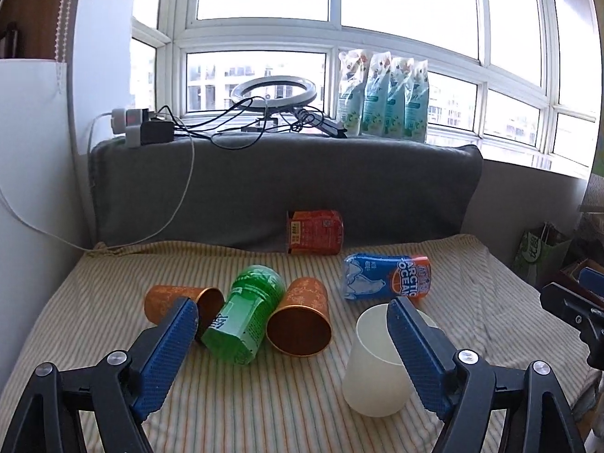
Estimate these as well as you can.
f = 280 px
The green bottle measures 2.0 inches across.
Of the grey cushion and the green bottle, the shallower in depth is the green bottle.
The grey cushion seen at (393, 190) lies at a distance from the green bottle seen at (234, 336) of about 16.7 inches.
